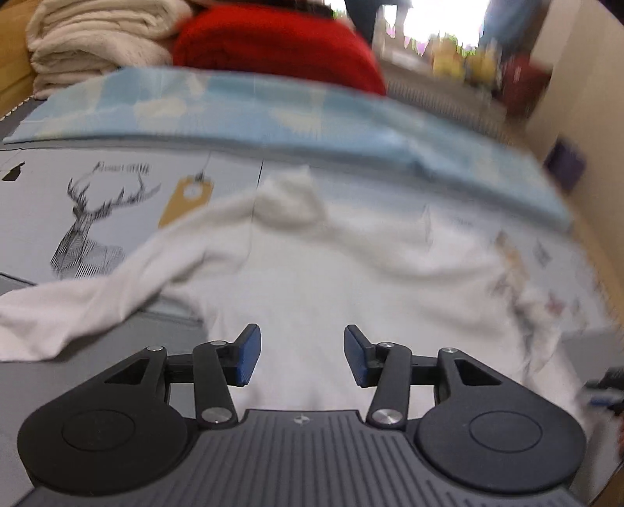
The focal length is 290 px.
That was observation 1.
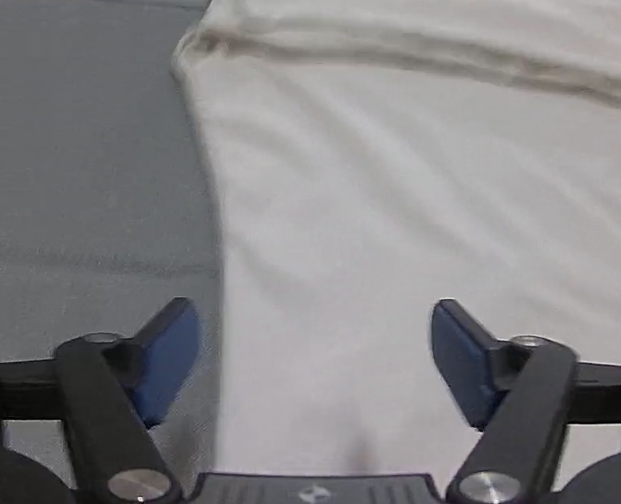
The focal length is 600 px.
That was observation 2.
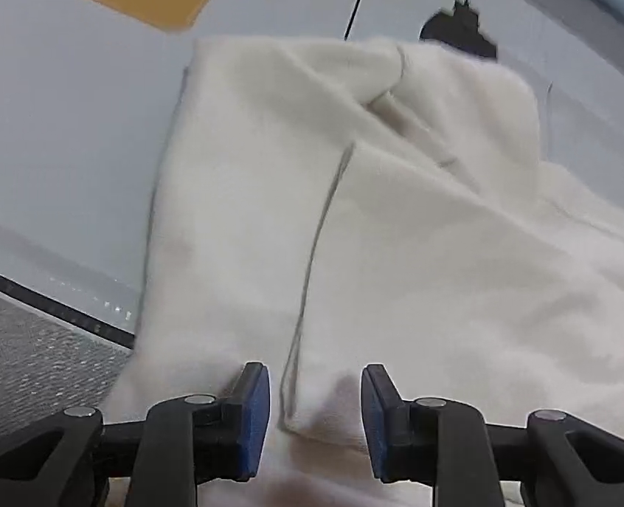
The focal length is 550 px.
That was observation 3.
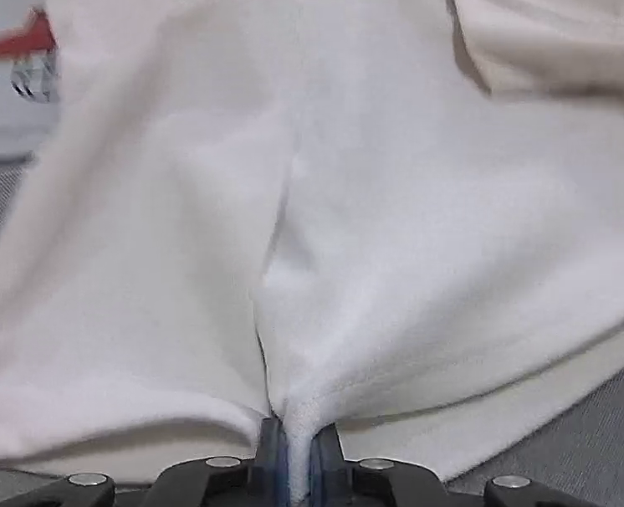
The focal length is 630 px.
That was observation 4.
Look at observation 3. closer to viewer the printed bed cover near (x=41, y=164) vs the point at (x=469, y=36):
The printed bed cover near (x=41, y=164)
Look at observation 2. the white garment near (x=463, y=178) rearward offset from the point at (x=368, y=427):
8.5 cm
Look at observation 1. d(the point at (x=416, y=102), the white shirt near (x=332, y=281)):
100.6 cm
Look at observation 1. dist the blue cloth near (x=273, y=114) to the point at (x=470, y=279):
51.2 cm
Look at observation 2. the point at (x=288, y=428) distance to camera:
24.5 cm
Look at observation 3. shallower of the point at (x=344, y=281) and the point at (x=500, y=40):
The point at (x=344, y=281)
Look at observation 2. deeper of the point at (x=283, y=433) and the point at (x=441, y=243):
The point at (x=441, y=243)
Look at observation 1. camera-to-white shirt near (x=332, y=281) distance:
36.7 cm
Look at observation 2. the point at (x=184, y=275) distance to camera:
27.1 cm
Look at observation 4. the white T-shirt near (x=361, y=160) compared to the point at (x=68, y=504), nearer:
The point at (x=68, y=504)
